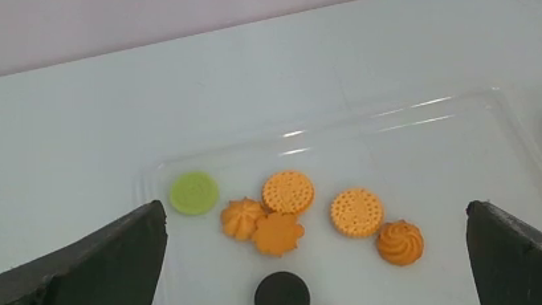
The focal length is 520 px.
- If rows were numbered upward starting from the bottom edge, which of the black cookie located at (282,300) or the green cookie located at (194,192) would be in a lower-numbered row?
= the black cookie
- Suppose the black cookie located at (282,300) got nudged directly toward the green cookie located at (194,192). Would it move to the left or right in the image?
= left
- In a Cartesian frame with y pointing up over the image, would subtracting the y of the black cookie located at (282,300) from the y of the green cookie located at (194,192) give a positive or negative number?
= positive
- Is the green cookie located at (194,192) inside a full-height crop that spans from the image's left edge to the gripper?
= yes
